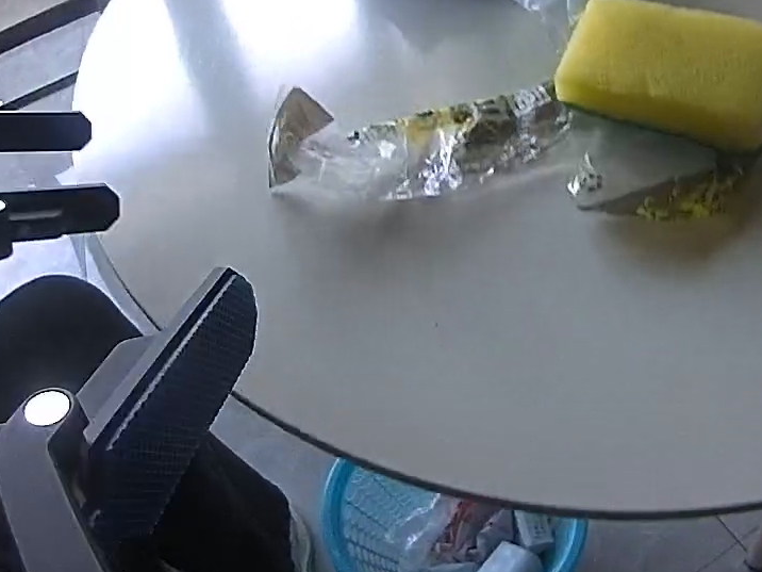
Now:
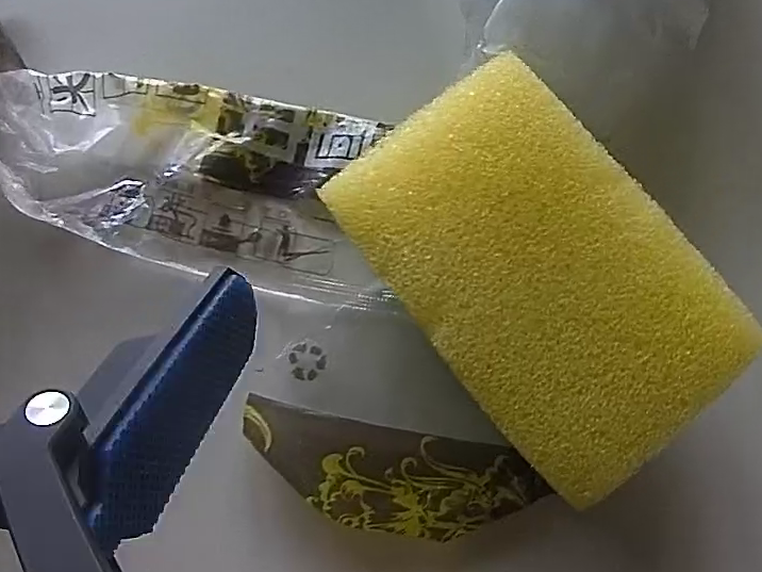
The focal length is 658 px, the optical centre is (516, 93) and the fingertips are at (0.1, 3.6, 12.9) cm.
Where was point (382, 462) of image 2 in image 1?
[664, 197]
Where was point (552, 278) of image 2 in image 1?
[678, 48]
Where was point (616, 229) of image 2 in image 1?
[689, 21]
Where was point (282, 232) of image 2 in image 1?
[529, 145]
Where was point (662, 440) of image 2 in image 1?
out of view
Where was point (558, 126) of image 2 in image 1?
[637, 3]
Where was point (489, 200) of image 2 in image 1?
[631, 38]
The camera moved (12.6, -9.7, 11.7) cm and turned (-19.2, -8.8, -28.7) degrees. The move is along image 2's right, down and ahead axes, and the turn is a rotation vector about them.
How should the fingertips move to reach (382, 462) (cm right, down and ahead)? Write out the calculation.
Same point in image 1: (664, 197)
Lens distortion: too large to triangulate
Depth by eye ≈ 14.0 cm
Right of the camera ≈ -3.3 cm
Down from the camera ≈ 9.0 cm
From the fingertips = (right, down, depth) − fingertips = (-3.3, 9.0, 14.0) − (0.1, 3.6, 12.9) = (-3.4, 5.4, 1.1) cm
Between the fingers? no
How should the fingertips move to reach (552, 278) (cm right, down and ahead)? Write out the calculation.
Same point in image 1: (678, 48)
Lens distortion: small
With the camera's turn undone = (678, 48) rotated by (19.2, 8.8, 28.7) degrees = (861, -62)
Disparity in y = -62 − 278 = -340 px
Pixels from centre = -62 − 93 = -155 px
Depth = (focal length × move down − pixels from centre × move ahead) ÷ disparity = (658 × (-9.7) − (-155) × 11.7) ÷ (-340) = (-6382.6 − (-1813.5)) ÷ (-340) = -4569.1 ÷ (-340) = 13.4 cm
Right of the camera = (x − centre x) × depth ÷ focal length = (552 − 516) × 13.4 ÷ 658 = 0.7 cm
Down from the camera = (y − centre y) × depth ÷ focal length = (278 − 93) × 13.4 ÷ 658 = 3.8 cm
From the fingertips = (right, down, depth) − fingertips = (0.7, 3.8, 13.4) − (0.1, 3.6, 12.9) = (0.6, 0.2, 0.5) cm
Between the fingers? yes
